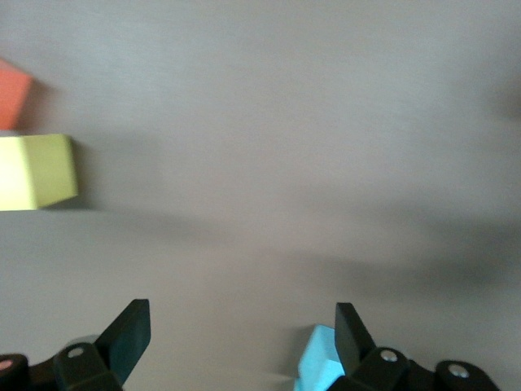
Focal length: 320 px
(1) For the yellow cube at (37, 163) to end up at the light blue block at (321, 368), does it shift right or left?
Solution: Right.
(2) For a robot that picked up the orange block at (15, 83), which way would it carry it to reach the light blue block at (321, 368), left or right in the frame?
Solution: Right.
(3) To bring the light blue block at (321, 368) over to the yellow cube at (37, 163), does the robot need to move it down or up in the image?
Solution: Up.
